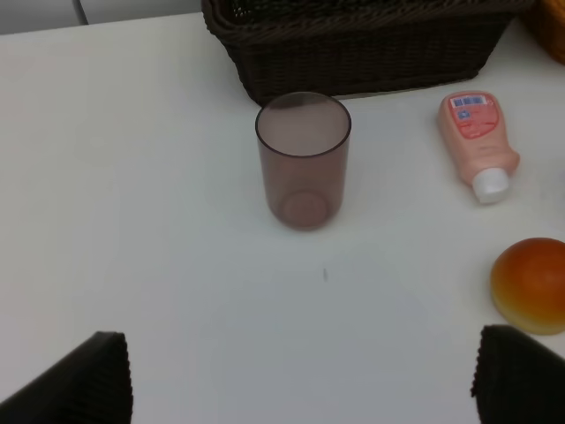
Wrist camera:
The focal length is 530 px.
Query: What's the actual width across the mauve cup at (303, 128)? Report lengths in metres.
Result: Approx. 0.06 m
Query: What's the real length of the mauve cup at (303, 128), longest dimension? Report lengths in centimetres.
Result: Approx. 11 cm
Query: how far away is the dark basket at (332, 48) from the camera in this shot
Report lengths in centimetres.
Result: Approx. 47 cm
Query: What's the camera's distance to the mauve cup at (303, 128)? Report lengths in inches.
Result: Approx. 16 in
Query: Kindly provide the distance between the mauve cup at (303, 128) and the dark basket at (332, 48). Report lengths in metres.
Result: Approx. 0.10 m
